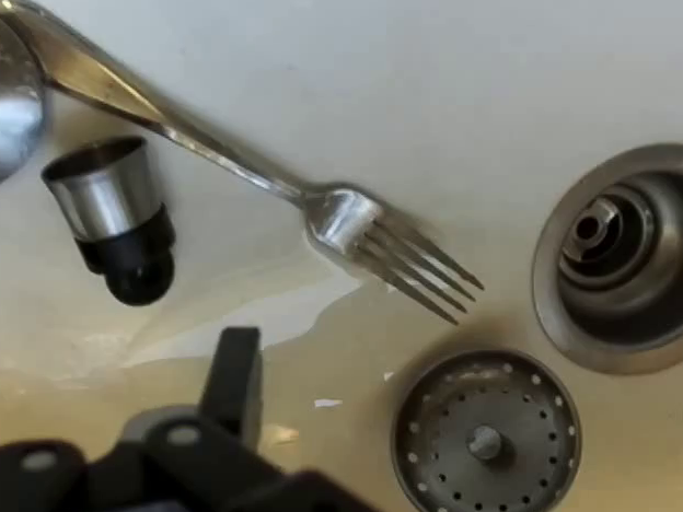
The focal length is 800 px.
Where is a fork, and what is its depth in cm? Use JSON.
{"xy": [362, 231], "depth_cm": 33.2}
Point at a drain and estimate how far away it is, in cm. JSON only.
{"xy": [488, 420], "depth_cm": 34.5}
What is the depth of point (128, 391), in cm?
34.2
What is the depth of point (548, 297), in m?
0.364
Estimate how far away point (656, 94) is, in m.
0.336
